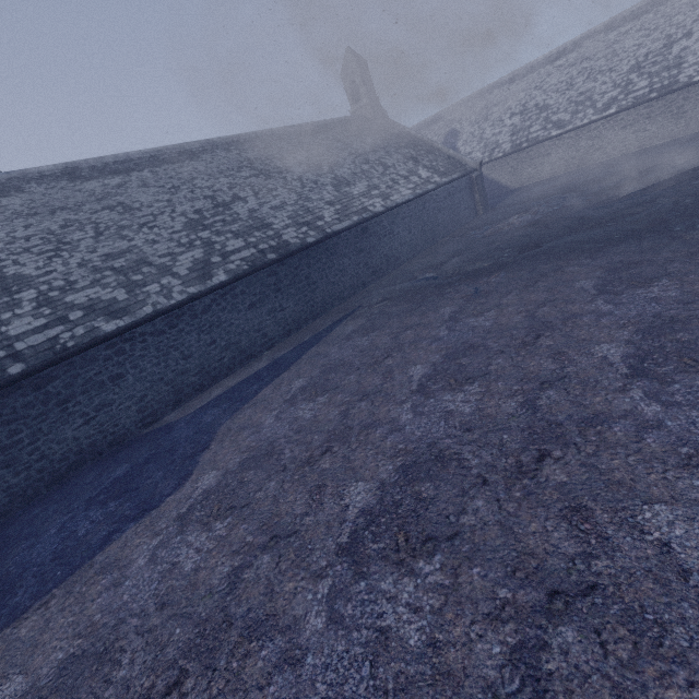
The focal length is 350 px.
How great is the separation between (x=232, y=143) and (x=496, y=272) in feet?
50.4

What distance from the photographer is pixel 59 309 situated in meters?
9.60

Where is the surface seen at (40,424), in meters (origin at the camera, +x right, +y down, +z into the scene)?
(-7.66, 1.86, 8.68)

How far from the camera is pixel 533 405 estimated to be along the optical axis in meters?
5.25

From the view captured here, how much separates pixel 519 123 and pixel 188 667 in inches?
1481

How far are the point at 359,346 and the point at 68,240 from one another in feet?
33.7

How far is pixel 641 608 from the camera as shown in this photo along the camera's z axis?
2750mm

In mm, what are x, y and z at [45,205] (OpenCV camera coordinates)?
(-10838, -5117, 12453)

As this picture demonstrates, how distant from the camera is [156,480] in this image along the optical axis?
7.36 metres

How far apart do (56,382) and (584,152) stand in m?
34.3

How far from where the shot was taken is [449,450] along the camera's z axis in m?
5.05

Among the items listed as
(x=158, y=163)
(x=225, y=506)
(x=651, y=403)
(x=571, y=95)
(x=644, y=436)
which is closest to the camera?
(x=644, y=436)

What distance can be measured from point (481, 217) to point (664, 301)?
716 inches

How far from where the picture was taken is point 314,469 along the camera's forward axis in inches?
228

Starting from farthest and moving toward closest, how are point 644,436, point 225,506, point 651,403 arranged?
point 225,506 → point 651,403 → point 644,436

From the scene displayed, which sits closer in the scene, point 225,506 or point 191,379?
point 225,506

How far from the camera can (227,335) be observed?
1195 centimetres

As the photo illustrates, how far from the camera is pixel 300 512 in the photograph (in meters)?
5.01

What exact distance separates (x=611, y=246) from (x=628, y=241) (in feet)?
1.31

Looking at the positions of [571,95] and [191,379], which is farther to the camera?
[571,95]

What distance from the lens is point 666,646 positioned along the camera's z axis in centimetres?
252

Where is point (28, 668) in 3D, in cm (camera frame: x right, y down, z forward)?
(-395, 393, 430)

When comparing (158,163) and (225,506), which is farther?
(158,163)
